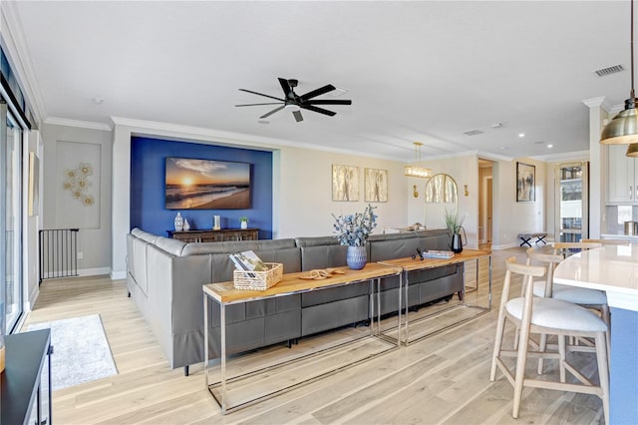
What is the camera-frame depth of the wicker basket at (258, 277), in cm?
218.2
